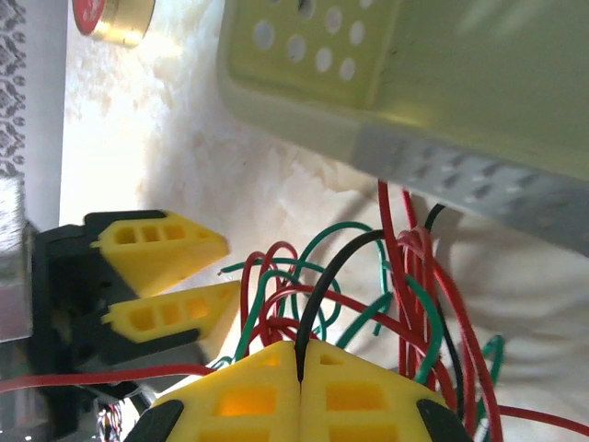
(1) How far does the camera sit from the spot at x=229, y=206?
Solution: ~0.261m
(2) What's the depth to the spot at x=17, y=28?
Solution: ~0.511m
(3) nearer the camera? the spot at x=44, y=17 or the spot at x=386, y=349
Solution: the spot at x=386, y=349
(4) nearer the camera? the spot at x=178, y=29 or the spot at x=343, y=81
Solution: the spot at x=343, y=81
(5) What's the distance to the spot at x=386, y=87 from the camera position?
Solution: ~0.168m
